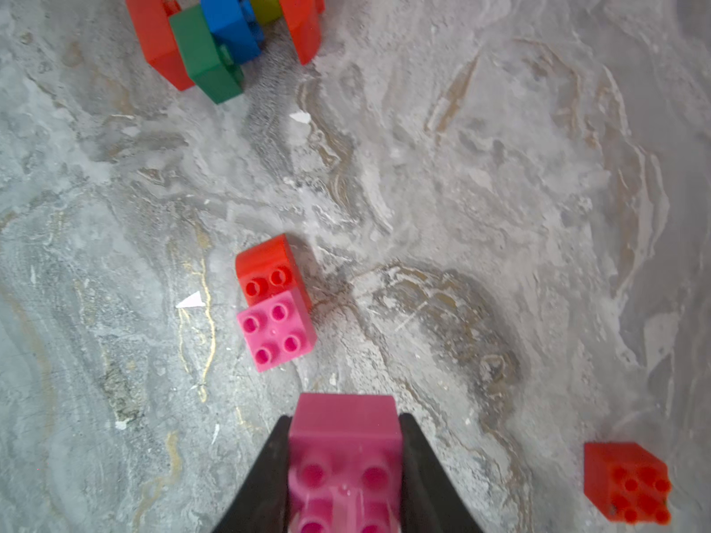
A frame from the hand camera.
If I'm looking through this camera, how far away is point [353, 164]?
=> 18.8 cm.
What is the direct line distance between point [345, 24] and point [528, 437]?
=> 27.0 cm.
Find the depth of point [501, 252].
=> 18.9 cm.
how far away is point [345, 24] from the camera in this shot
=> 18.5 cm.
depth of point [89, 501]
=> 20.3 cm.
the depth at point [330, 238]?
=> 19.1 cm.
